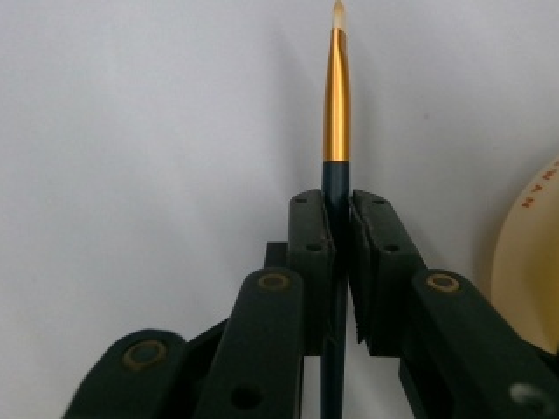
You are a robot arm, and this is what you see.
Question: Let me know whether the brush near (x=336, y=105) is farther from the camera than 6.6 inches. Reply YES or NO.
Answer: NO

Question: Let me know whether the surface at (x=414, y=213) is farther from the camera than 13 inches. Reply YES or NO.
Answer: NO

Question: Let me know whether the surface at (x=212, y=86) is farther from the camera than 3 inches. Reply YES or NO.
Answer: YES

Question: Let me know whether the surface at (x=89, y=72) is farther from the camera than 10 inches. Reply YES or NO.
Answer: NO

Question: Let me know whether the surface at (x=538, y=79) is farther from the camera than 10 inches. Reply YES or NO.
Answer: NO

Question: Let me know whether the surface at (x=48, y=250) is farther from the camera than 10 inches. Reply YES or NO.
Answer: NO

